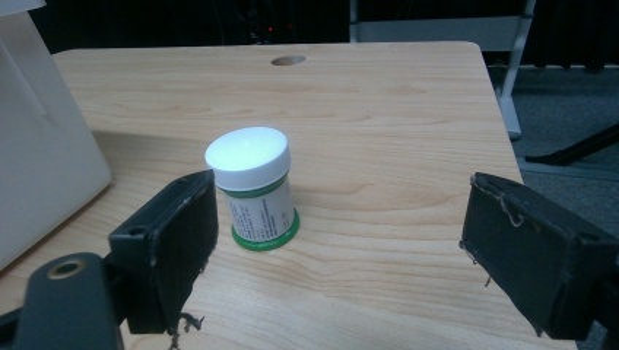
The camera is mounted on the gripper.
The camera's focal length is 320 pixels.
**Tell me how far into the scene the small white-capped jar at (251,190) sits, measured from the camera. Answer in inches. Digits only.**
5.8

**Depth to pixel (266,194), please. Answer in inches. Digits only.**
6.0

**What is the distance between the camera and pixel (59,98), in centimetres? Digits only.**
19.2

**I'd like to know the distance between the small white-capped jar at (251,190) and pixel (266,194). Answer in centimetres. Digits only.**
0.9

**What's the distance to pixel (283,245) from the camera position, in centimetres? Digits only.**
17.3

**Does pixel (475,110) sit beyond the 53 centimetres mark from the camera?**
Nope

